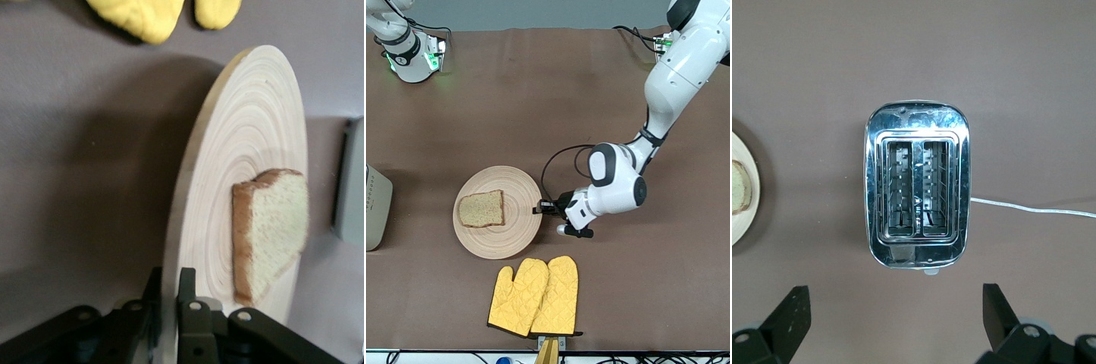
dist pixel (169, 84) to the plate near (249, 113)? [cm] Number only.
7.0
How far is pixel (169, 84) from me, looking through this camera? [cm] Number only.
21.4
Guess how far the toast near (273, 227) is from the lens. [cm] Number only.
28.1
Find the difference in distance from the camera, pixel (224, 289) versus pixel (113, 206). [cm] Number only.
6.5
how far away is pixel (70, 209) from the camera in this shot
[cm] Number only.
17.3
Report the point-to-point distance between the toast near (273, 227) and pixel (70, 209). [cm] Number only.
19.0
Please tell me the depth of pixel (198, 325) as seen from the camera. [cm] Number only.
10.1
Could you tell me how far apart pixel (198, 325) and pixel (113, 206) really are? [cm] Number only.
11.1
